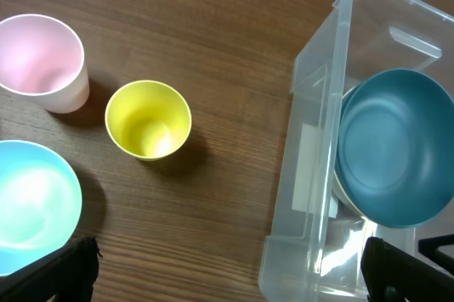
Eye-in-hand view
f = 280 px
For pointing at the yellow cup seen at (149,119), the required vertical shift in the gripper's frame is down.
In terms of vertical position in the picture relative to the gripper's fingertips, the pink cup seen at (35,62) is further up.
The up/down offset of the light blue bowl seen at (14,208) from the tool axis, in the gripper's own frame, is 4.0 in down.
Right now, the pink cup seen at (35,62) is 12.2 in from the gripper tips.
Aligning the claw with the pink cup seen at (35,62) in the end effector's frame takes 8.1 in left and 1.3 in up.
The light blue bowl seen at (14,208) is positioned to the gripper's left.
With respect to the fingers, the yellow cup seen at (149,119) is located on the left.
